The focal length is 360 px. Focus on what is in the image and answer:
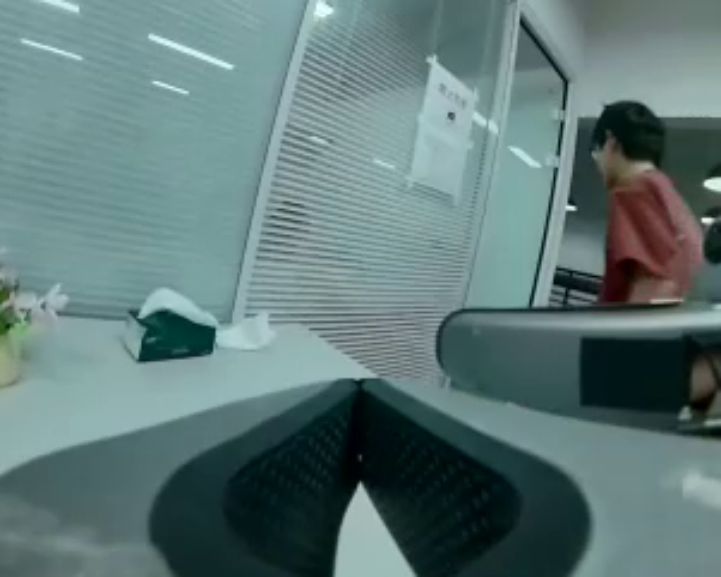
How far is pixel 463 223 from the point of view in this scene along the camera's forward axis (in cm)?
140.1

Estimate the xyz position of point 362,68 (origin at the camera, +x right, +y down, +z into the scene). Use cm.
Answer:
(1.2, -61.5, 88.3)

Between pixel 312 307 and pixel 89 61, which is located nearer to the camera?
pixel 89 61

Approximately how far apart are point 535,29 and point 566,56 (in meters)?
0.439

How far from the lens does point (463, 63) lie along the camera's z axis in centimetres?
115.1

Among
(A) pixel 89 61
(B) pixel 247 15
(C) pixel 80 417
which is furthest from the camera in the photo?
(B) pixel 247 15

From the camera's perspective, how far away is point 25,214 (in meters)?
0.517

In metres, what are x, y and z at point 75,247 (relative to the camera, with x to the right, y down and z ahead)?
(-0.564, -0.052, 0.600)

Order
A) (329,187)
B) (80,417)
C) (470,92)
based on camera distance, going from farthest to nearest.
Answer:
(470,92)
(329,187)
(80,417)

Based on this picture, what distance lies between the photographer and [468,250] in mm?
1476

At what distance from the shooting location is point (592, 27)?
1.772 m

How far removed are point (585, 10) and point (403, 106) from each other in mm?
2023

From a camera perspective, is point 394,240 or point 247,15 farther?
point 394,240

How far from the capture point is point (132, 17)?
1.636 feet

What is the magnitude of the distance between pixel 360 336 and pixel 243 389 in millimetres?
619

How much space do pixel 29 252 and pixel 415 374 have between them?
1.313 metres

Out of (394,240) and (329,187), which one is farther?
(394,240)

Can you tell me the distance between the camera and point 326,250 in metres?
1.001

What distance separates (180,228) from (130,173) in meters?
0.162

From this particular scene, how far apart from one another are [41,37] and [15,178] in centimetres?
27.3

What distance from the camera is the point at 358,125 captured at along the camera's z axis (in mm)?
935

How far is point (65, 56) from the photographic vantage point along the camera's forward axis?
0.454 m

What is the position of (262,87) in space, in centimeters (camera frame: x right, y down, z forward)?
(-23.3, -46.4, 73.2)
